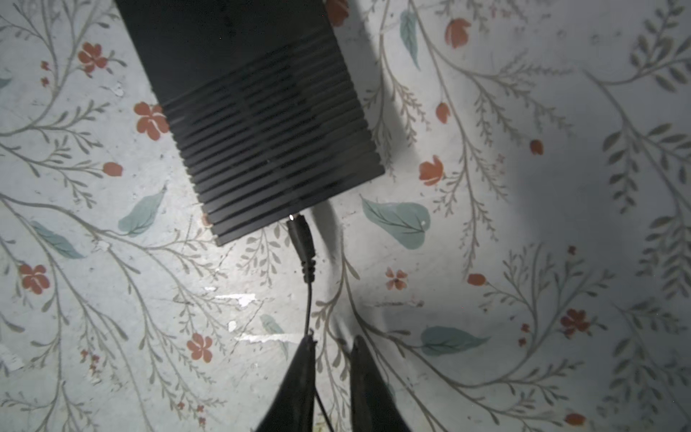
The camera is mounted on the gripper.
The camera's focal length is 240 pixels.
**Question:** Roughly how much farther back than point (347, 46) is point (52, 396)? Report lengths in mm. Just the number.
**Answer:** 21

**Question:** How much extra depth does point (423, 173) have over point (152, 64)? Report lengths in mm. Just the number.
**Answer:** 26

**Question:** Camera distance of point (569, 197)? Report lengths in mm. Just the number.
**Answer:** 110

**Question:** camera to point (544, 293) distance pls
Report lengths in mm. Just the number.
**Answer:** 114

